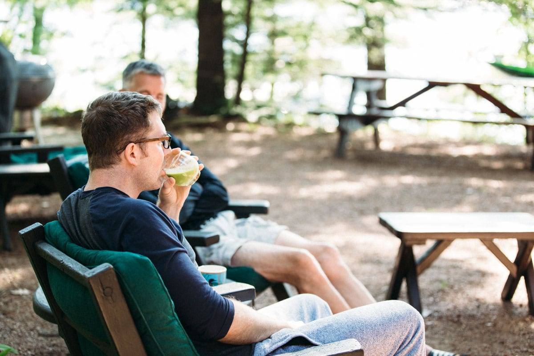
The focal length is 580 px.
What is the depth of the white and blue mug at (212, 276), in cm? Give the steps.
Edges: (198, 269), (226, 269)
Actual span ≈ 12.1 cm
Span in pixels = 226 − 198 = 28 px
Distance from the camera = focal length × actual span ÷ span in pixels = 580 × 12.1 ÷ 28 = 250.6 cm
